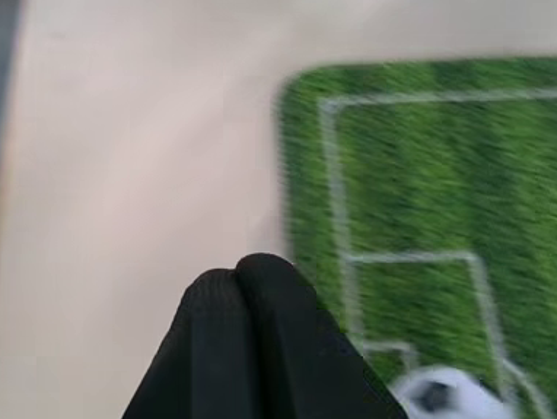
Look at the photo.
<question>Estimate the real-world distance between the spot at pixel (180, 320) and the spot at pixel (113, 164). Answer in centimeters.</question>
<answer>9.0 centimeters</answer>
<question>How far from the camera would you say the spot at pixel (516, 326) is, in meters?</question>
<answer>0.132 meters</answer>
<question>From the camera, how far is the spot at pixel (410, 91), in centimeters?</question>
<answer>16.6 centimeters</answer>
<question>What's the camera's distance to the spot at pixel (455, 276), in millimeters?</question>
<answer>138 millimeters</answer>
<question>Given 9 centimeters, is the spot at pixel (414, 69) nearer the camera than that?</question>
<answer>Nope</answer>
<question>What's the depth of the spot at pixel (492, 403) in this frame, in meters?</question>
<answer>0.121 meters</answer>
